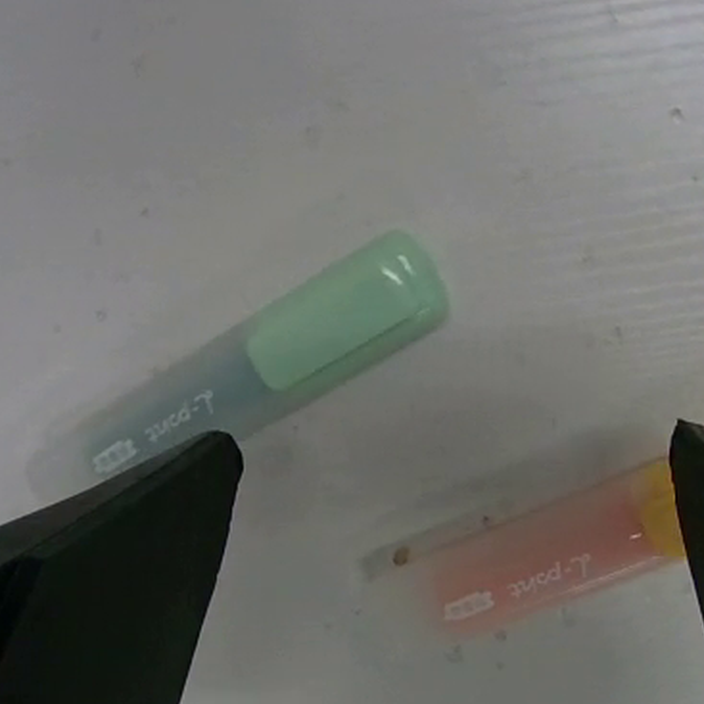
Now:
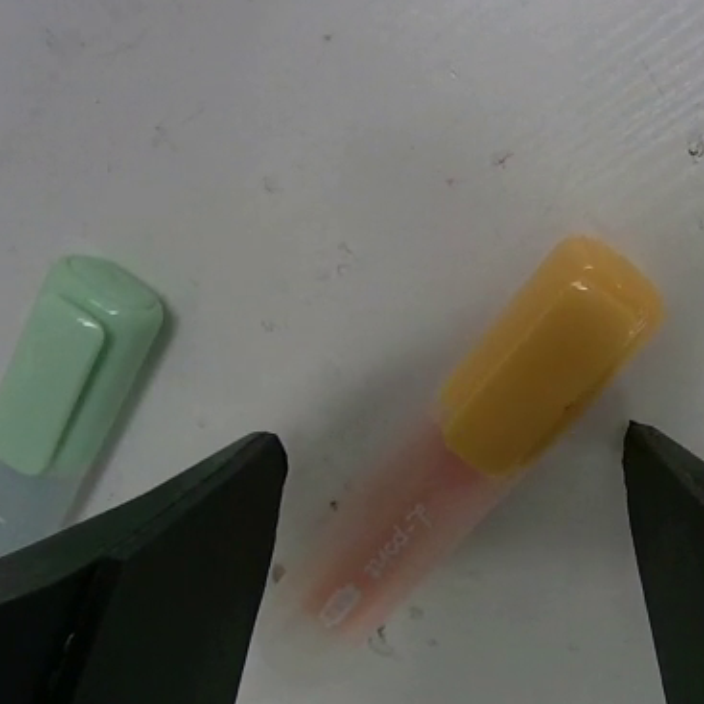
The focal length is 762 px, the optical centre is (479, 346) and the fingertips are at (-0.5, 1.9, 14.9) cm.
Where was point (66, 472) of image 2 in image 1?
[292, 396]
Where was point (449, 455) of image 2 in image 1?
[632, 525]
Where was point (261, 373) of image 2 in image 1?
[490, 392]
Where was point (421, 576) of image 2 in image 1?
[537, 609]
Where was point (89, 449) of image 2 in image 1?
[318, 387]
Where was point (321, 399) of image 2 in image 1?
[525, 436]
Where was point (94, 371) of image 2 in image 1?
[388, 330]
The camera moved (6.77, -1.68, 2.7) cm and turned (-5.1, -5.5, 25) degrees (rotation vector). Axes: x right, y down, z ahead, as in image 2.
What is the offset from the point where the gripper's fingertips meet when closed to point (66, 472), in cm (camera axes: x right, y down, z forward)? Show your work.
Same point in image 1: (292, 396)
Lens distortion: small
Without the rotation = (292, 396) rotated by (5.1, 5.5, -25) degrees = (390, 387)
Shift in x = 390 - 66 = 324 px
Pixels from centre = 390 - 479 = -89 px
Depth = (focal length * move right - pixels from centre * move ahead) / shift = (762 * 6.77 - (-89) * 2.7) / 324 = (5158.74 - (-240.3)) / 324 = 5399.04 / 324 = 16.7 cm
Right of the camera: about -9.2 cm
Down from the camera: about 2.8 cm
Offset = (right, down, depth) - fingertips = (-9.2, 2.8, 16.7) - (-0.5, 1.9, 14.9) = (-8.7, 0.9, 1.8) cm
Between the fingers? no
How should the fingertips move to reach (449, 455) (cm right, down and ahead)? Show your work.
Same point in image 1: (632, 525)
Lens distortion: small
Without the rotation = (632, 525) rotated by (5.1, 5.5, -25) degrees = (754, 363)
Shift in x = 754 - 449 = 305 px
Pixels from centre = 754 - 479 = 275 px
Depth = (focal length * move right - pixels from centre * move ahead) / shift = (762 * 6.77 - 275 * 2.7) / 305 = (5158.74 - 742.5) / 305 = 4416.24 / 305 = 14.5 cm
Right of the camera = (x - centre x) * depth / focal length = (449 - 479) * 14.5 / 762 = -0.6 cm
Down from the camera = (y - centre y) * depth / focal length = (455 - 346) * 14.5 / 762 = 2.1 cm
Offset = (right, down, depth) - fingertips = (-0.6, 2.1, 14.5) - (-0.5, 1.9, 14.9) = (-0.1, 0.2, -0.4) cm
Between the fingers? yes
